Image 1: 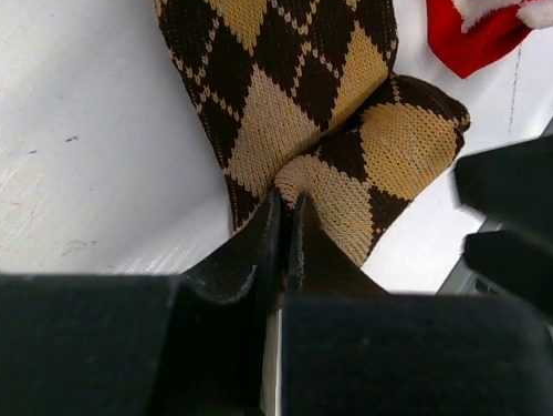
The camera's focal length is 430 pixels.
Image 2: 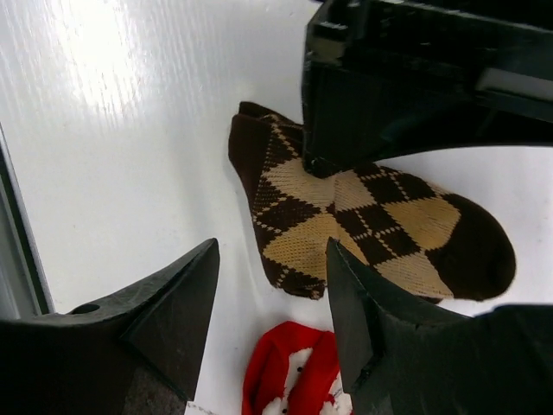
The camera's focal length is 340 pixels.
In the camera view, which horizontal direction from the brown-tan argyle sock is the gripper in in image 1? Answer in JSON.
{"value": "left"}

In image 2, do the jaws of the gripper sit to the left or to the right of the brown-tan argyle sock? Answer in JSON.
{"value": "left"}

